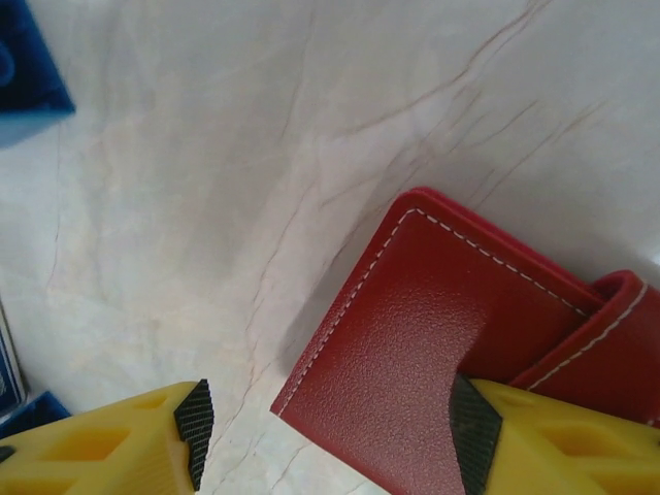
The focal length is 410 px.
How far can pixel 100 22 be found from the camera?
0.10 metres

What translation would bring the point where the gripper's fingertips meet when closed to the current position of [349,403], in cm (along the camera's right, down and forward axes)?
(0.5, 0.5, 1.2)

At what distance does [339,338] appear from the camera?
9.9 cm

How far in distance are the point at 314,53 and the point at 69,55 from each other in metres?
0.07

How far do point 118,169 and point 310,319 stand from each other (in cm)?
7.1

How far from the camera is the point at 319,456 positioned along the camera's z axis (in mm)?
132

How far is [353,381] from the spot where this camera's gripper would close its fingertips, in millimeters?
11

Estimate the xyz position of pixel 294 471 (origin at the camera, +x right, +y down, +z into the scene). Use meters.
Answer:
(-0.011, 0.077, 0.139)

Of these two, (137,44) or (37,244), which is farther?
(37,244)

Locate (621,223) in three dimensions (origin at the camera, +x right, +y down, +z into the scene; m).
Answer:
(0.056, -0.005, 0.076)

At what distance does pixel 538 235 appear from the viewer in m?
0.08

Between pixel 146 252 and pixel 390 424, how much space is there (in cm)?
8.7

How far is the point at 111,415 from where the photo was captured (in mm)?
73

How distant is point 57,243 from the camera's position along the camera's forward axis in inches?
5.50

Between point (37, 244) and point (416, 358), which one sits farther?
point (37, 244)

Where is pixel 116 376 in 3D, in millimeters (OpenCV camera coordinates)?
(-82, 50, 157)

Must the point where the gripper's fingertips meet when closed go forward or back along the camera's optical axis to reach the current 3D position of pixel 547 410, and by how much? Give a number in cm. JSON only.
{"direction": "back", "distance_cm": 2.0}

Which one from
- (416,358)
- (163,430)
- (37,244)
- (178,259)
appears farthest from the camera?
(37,244)

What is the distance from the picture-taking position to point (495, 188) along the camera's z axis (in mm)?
82

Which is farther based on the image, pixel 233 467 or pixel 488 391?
pixel 233 467

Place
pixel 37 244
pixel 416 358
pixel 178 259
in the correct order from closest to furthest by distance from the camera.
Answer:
pixel 416 358
pixel 178 259
pixel 37 244

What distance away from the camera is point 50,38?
0.11 metres

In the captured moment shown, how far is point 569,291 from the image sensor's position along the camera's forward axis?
77 mm

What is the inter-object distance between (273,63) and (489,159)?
0.05 m

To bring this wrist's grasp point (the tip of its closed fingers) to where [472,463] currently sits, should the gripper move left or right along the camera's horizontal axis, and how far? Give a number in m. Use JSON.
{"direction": "right", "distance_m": 0.028}

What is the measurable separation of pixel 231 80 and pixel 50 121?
0.197 feet
